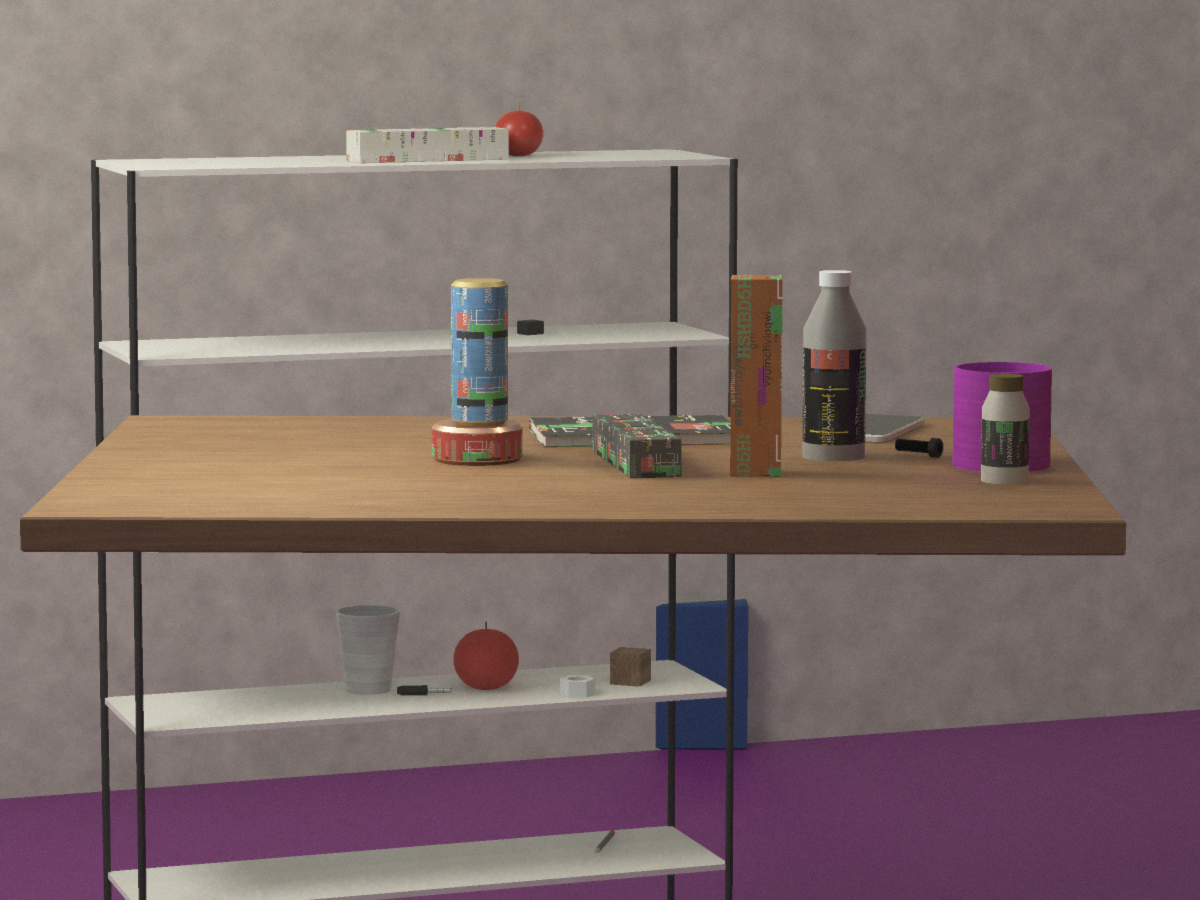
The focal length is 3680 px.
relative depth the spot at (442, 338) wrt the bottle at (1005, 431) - 127 centimeters.
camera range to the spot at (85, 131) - 590 centimeters.
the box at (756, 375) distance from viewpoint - 333 centimeters.
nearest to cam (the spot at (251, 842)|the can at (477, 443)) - The can at (477, 443).
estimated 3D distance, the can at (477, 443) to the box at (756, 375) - 27 centimeters.
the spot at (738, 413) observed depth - 334 centimeters.
